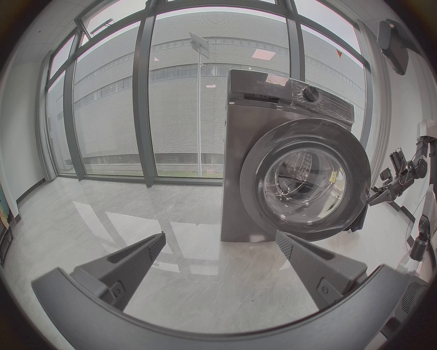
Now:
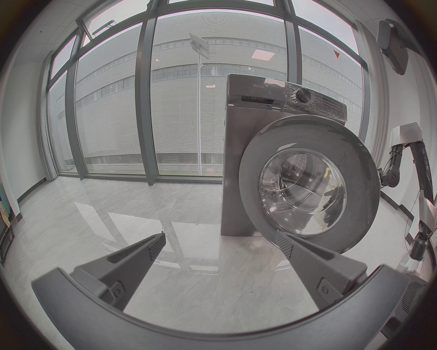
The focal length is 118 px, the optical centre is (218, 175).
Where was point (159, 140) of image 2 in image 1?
[159, 141]
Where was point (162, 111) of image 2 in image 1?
[161, 111]
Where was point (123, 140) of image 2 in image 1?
[122, 141]
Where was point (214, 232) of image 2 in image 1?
[214, 238]
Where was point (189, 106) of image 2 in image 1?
[188, 106]
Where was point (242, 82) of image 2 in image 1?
[245, 78]
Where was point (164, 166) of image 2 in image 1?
[163, 166]
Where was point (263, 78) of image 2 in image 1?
[268, 75]
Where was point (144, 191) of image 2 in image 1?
[142, 193]
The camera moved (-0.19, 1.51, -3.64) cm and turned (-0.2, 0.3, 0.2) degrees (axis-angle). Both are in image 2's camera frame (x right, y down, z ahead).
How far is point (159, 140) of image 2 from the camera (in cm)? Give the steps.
Match in image 1: (159, 141)
Lens distortion: too large to triangulate
Depth by eye ~ 118.8 cm
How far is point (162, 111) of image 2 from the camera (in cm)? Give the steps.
Match in image 1: (161, 111)
Lens distortion: too large to triangulate
Depth by eye ~ 105.4 cm
